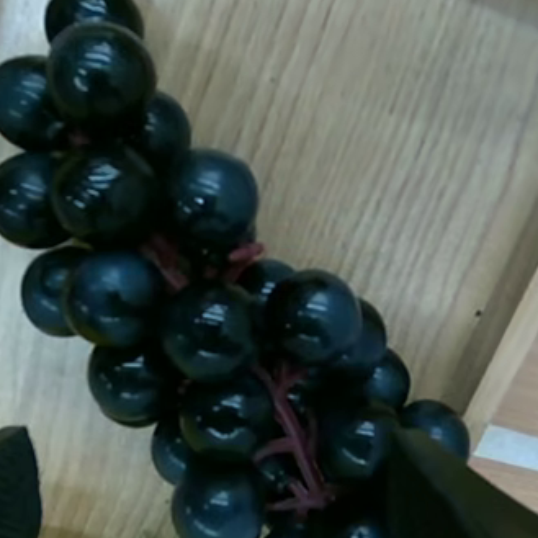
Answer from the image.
One of the grapes is roughly 19 millimetres across.
Relative to the camera, the grapes sit at a depth of 124 millimetres.
